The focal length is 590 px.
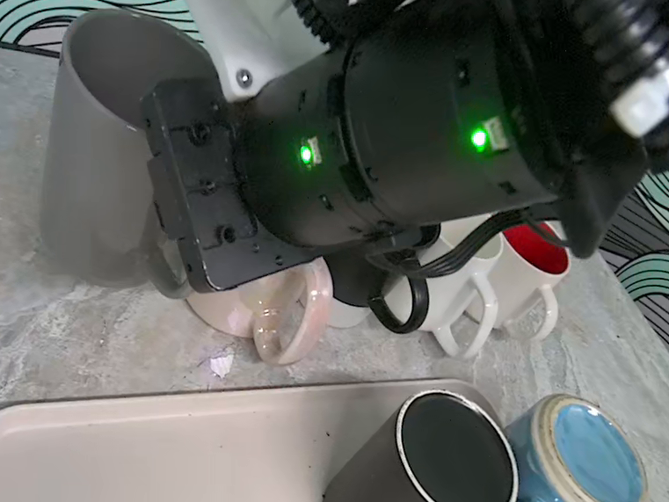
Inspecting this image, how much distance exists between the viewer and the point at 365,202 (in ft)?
0.577

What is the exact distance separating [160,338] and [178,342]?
0.012 meters

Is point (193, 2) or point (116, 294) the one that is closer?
point (193, 2)

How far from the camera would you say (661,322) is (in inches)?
30.19

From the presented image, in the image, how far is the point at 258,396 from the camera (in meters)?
0.394

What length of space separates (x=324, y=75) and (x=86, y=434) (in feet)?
0.844

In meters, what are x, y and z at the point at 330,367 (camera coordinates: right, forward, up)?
(-0.003, 0.452, -0.087)

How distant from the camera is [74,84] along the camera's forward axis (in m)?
0.280

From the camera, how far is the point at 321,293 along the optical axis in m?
0.359

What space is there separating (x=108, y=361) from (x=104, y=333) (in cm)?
2.1

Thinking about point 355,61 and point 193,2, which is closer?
point 355,61

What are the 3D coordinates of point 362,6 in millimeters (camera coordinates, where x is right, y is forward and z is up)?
(6, 150, 52)

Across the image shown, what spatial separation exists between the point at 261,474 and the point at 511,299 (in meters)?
0.300

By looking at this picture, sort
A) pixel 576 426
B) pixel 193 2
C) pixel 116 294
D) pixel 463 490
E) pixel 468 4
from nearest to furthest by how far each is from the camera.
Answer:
pixel 468 4 < pixel 193 2 < pixel 463 490 < pixel 576 426 < pixel 116 294

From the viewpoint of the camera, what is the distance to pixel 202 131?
0.668 ft

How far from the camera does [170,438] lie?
1.161 feet

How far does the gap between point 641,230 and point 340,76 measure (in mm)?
744

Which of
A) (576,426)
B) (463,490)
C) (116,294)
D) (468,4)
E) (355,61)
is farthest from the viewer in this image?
(116,294)

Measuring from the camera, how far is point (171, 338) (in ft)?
1.330

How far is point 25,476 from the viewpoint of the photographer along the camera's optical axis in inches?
11.93

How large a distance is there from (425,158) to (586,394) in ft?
1.651

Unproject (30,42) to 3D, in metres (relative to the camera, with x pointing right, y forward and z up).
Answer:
(-0.275, 0.567, 0.171)

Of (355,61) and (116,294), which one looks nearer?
(355,61)
